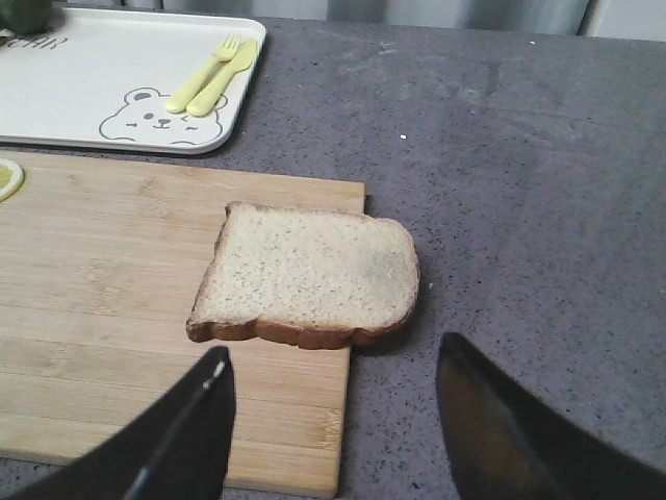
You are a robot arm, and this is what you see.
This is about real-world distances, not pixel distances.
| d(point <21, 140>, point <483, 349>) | 42 cm |
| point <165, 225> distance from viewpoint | 38 cm |
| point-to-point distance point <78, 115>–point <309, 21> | 32 cm |
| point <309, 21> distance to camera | 67 cm |
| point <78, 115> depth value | 50 cm |
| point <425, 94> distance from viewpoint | 55 cm |
